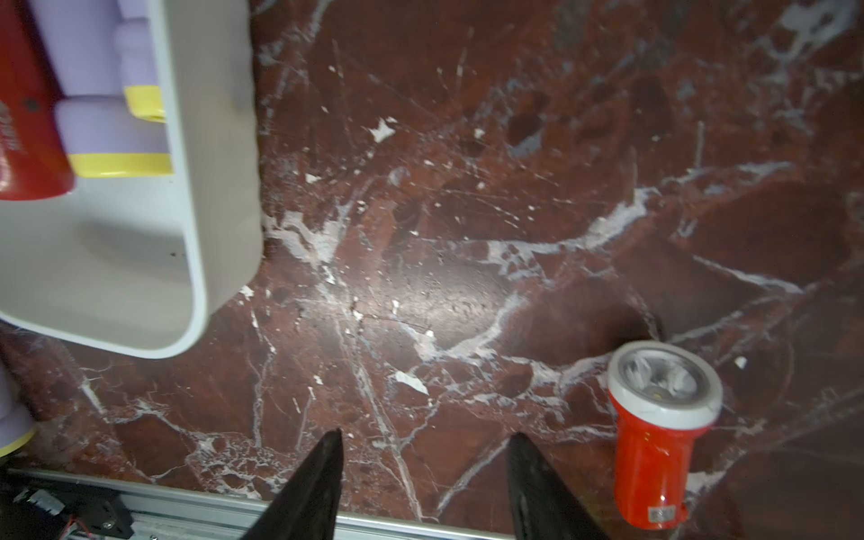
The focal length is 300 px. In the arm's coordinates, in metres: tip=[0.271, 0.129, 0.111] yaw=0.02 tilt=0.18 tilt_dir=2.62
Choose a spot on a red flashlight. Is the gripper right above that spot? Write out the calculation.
Red flashlight: pixel (664, 385)
Where the gripper would land: (450, 293)
Gap right in the picture ≈ 0.115 m
Gap up in the picture ≈ -0.026 m
Picture right, in the arm's axes = (cos(yaw), sin(yaw)) = (cos(0.02), sin(0.02)) = (1.000, 0.020)
Picture up, in the arm's axes = (-sin(yaw), cos(yaw)) = (-0.020, 1.000)
Move = gap right × picture right + gap up × picture up = 0.115 × (1.000, 0.020) + (-0.026) × (-0.020, 1.000) = (0.116, -0.024) m
Target = tip + move = (0.271, 0.129) + (0.116, -0.024) = (0.387, 0.105) m
Distance to move = √(0.116² + (-0.024)²) = 0.118 m
Lined up (within 0.02 m)? 0.118 ≥ 0.02, so no
